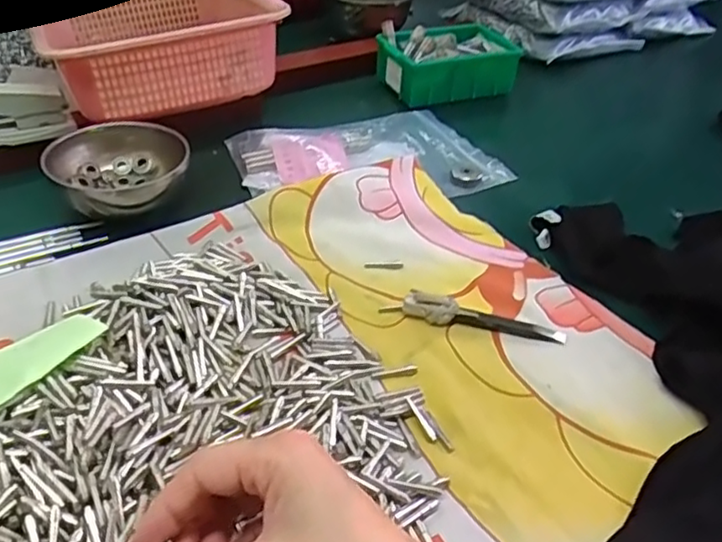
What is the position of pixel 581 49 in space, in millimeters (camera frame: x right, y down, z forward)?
(273, -275, 811)

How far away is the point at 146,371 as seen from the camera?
38.2cm

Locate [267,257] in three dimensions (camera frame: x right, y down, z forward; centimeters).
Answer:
(-7.1, -1.0, 49.3)

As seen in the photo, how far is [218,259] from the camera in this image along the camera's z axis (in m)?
0.48

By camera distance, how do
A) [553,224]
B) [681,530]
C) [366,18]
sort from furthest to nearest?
[366,18]
[553,224]
[681,530]

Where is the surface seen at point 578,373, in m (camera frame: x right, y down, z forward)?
(0.136, 0.064, 0.411)

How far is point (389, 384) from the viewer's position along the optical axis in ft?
1.32

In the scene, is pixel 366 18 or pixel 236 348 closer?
pixel 236 348

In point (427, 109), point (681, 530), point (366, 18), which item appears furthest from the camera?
point (366, 18)

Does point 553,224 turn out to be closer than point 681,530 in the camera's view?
No

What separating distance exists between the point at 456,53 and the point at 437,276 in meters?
0.33

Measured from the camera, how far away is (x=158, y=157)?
548 mm

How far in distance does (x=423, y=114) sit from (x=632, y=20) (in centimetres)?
36.3

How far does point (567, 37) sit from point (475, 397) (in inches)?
22.91

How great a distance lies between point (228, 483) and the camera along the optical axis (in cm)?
24.6

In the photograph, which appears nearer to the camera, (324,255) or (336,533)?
(336,533)

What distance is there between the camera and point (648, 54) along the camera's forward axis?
3.140 ft

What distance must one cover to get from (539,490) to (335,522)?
15.9 centimetres

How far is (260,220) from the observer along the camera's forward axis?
518 mm

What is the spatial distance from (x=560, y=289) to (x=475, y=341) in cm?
9.0

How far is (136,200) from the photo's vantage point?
0.49 meters

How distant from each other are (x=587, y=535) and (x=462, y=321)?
157 mm

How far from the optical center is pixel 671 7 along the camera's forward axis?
886 mm
